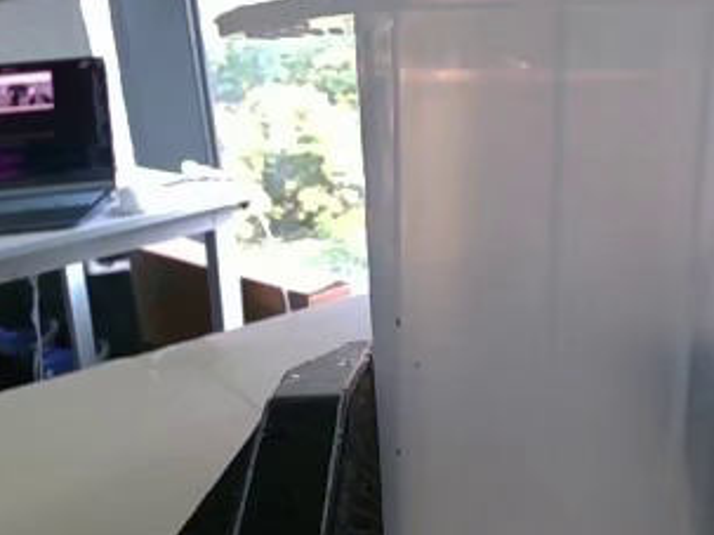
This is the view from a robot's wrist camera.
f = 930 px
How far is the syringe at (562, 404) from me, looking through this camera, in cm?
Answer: The syringe at (562, 404) sits about 7.8 centimetres away.
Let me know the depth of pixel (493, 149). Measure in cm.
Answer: It's 7.6 centimetres away.
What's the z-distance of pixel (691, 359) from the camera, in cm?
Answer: Maybe 7.8 centimetres.
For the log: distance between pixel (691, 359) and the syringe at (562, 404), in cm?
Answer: 1.2 centimetres
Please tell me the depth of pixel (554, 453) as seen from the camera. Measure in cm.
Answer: Somewhere near 7.9 centimetres.
